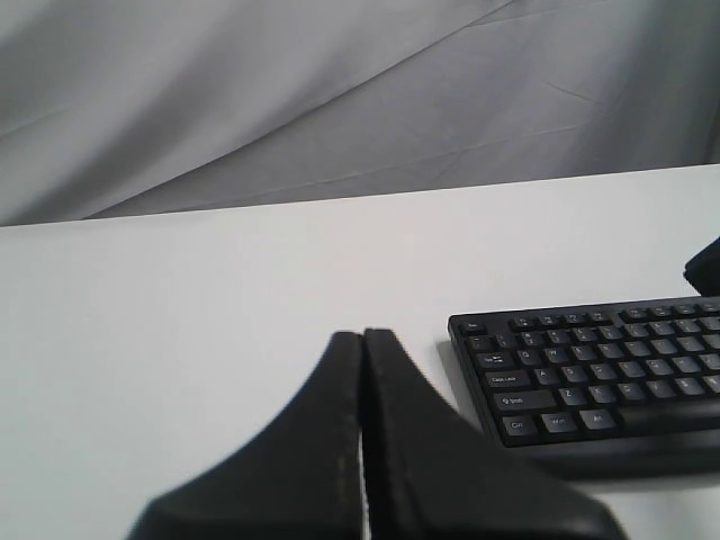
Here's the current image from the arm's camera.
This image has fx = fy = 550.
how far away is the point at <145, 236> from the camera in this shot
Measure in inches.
22.9
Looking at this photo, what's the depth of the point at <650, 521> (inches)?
11.9
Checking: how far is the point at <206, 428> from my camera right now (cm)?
36.4
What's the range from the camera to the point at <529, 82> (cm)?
96.3
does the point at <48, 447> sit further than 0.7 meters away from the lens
No.
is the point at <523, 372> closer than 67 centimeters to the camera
Yes.
